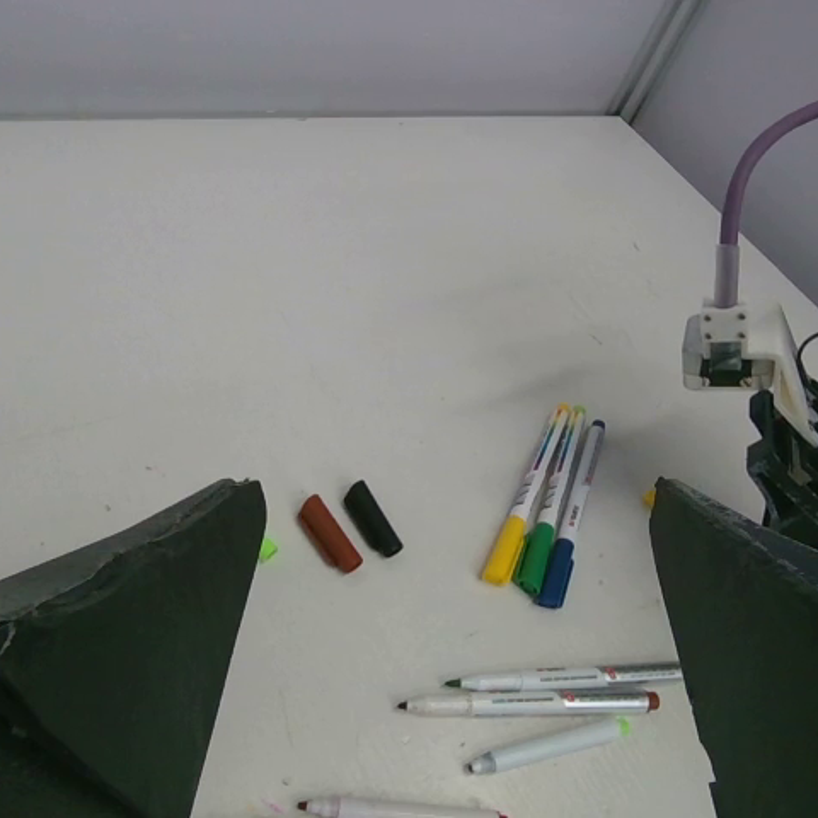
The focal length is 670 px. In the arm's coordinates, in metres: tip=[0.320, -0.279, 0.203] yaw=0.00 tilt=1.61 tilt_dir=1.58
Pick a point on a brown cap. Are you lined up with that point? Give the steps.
Brown cap: at (317, 518)
Where the gripper would land, going straight down: (310, 732)
Gap right in the image ~ -0.013 m
Gap up in the image ~ 0.094 m
Image right, in the arm's axes = (cos(yaw), sin(yaw)) = (cos(0.00), sin(0.00)) = (1.000, 0.000)
Image up, in the arm's axes = (-sin(yaw), cos(yaw)) = (0.000, 1.000)
Move = gap right * image right + gap up * image up = -0.013 * (1.000, 0.000) + 0.094 * (0.000, 1.000) = (-0.013, 0.094) m
New position = tip + move = (0.320, -0.279) + (-0.013, 0.094) = (0.307, -0.185) m
Distance to move = sqrt((-0.013)**2 + 0.094**2) = 0.095 m
Lined up (within 0.02 m)? 0.095 >= 0.02, so no
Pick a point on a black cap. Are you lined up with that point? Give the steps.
Black cap: at (362, 506)
Where the gripper would land, going straight down: (310, 732)
Gap right in the image ~ 0.007 m
Gap up in the image ~ 0.106 m
Image right, in the arm's axes = (cos(yaw), sin(yaw)) = (cos(0.00), sin(0.00)) = (1.000, 0.000)
Image up, in the arm's axes = (-sin(yaw), cos(yaw)) = (0.000, 1.000)
Move = gap right * image right + gap up * image up = 0.007 * (1.000, 0.000) + 0.106 * (0.000, 1.000) = (0.007, 0.106) m
New position = tip + move = (0.320, -0.279) + (0.007, 0.106) = (0.327, -0.173) m
Distance to move = sqrt(0.007**2 + 0.106**2) = 0.106 m
Lined up (within 0.02 m)? 0.106 >= 0.02, so no
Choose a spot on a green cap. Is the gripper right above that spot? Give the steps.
Green cap: at (541, 544)
Where the gripper would land, going straight down: (310, 732)
Gap right in the image ~ 0.106 m
Gap up in the image ~ 0.104 m
Image right, in the arm's axes = (cos(yaw), sin(yaw)) = (cos(0.00), sin(0.00)) = (1.000, 0.000)
Image up, in the arm's axes = (-sin(yaw), cos(yaw)) = (0.000, 1.000)
Move = gap right * image right + gap up * image up = 0.106 * (1.000, 0.000) + 0.104 * (0.000, 1.000) = (0.106, 0.104) m
New position = tip + move = (0.320, -0.279) + (0.106, 0.104) = (0.426, -0.175) m
Distance to move = sqrt(0.106**2 + 0.104**2) = 0.148 m
Lined up (within 0.02 m)? 0.148 >= 0.02, so no
